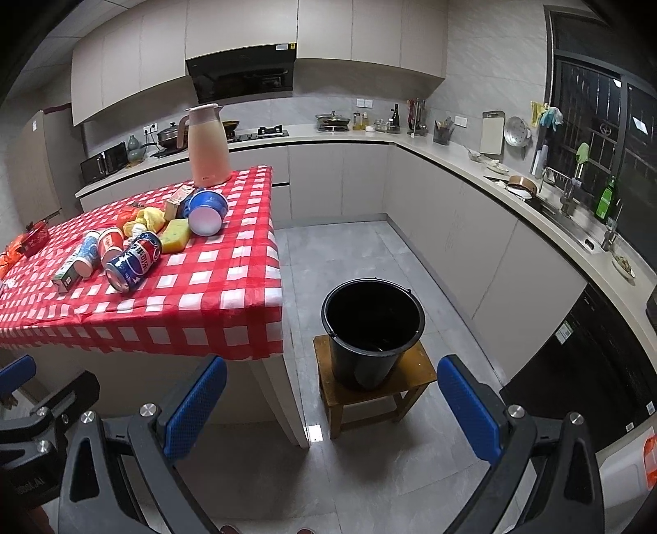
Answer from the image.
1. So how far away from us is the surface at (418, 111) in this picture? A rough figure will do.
~2.0 meters
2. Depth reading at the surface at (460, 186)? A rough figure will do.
~1.2 meters
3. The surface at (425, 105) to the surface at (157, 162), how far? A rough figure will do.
~2.6 meters
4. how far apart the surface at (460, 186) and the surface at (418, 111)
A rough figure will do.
~1.4 meters
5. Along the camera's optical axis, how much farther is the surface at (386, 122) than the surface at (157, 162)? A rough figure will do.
~0.6 meters
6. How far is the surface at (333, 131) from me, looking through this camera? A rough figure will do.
~1.9 meters
